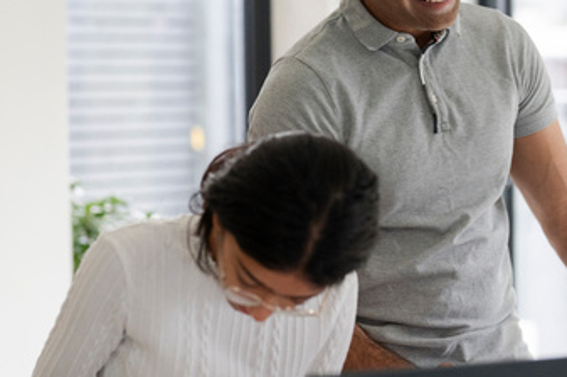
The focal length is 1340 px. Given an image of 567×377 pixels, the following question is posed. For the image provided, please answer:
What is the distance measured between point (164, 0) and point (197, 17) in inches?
4.9

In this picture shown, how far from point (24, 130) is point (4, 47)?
8.3 inches

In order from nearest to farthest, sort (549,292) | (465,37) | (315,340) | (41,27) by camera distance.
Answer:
(315,340) → (465,37) → (41,27) → (549,292)

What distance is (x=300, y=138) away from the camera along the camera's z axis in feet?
4.99

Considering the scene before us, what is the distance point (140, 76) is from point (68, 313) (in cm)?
247

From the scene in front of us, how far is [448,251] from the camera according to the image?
78.5 inches

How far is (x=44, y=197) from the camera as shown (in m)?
3.47

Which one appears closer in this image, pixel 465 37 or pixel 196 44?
pixel 465 37

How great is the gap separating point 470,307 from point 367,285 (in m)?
0.16

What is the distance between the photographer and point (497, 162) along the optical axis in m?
2.05

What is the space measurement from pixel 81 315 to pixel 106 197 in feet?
7.75

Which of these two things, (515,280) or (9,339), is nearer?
(9,339)

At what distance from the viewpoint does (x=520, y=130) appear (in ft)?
7.22

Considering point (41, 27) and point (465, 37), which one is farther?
point (41, 27)

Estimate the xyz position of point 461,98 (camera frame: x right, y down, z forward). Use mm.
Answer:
(274, -138, 2048)

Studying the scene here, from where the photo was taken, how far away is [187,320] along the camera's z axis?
1.71 meters

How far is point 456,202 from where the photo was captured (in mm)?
2012

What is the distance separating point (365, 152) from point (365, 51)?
0.17m

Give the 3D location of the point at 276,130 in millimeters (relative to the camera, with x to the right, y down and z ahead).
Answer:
(-10, -85, 1961)

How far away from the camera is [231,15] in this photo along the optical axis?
423 centimetres

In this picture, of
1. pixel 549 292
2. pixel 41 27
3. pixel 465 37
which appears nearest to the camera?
pixel 465 37

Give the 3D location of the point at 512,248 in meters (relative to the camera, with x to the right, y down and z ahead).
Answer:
(0.72, 0.19, 4.18)

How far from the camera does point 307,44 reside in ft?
6.69
